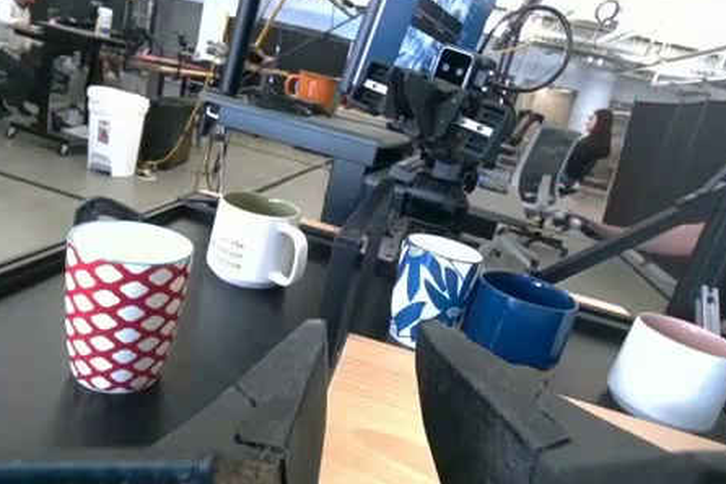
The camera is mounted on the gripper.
Input: Does nudging the patterned mug @ <438, 268> on its right side, as the camera sees it, move it closer or farther, relative to the pink-patterned mug @ <127, 274>?
Output: closer
Input: If the pink-patterned mug @ <127, 274> drifted to the left in the image and the patterned mug @ <438, 268> didn't move, would the two get closer horizontally?
Output: no
